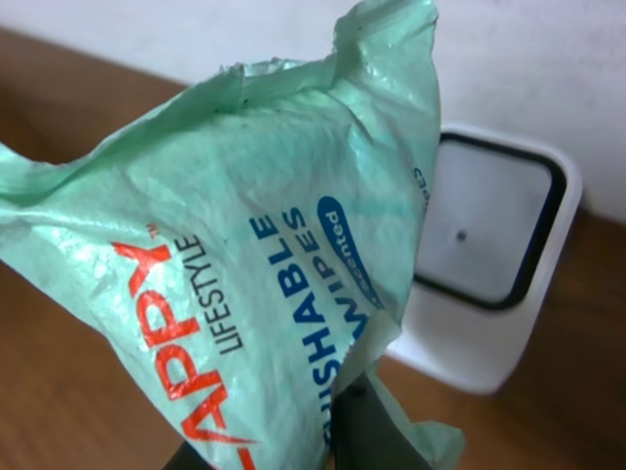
<question>Check whether the wipes packet at 228,222 lies at a greater depth than the spot at 1,317. (yes/no)</question>
<answer>No.</answer>
<question>For this image, is the spot at 597,384 less than 20 centimeters away from the camera? (yes/no)</question>
<answer>No.</answer>
<question>Determine whether the spot at 356,432 or the spot at 522,235 is closer to the camera.</question>
<answer>The spot at 356,432 sits closer.</answer>
<question>Compute the depth of the spot at 554,236 in camera coordinates. A rough figure will do.</question>
<answer>Somewhere near 20 centimeters.</answer>
<question>the depth at the spot at 140,324? A rough figure will do.</question>
<answer>Looks like 6 centimeters.</answer>
<question>Camera distance of the spot at 312,388? A rough figure will do.</question>
<answer>The depth is 6 centimeters.</answer>
